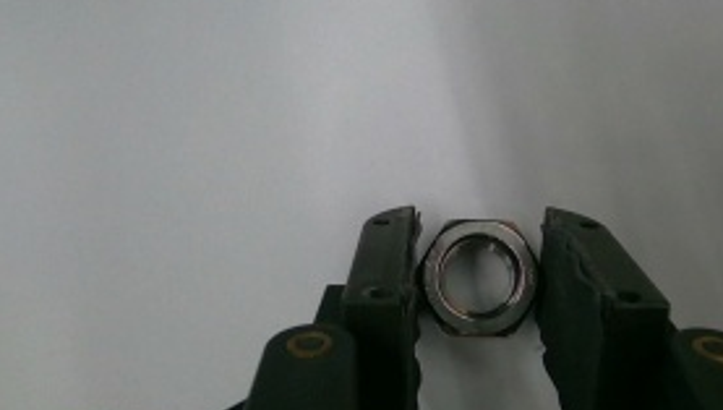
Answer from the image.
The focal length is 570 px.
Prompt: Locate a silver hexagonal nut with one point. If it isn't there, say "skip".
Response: [478, 278]

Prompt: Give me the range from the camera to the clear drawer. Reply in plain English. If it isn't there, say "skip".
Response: skip

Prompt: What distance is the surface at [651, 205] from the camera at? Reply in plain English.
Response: Around 11.1 cm.

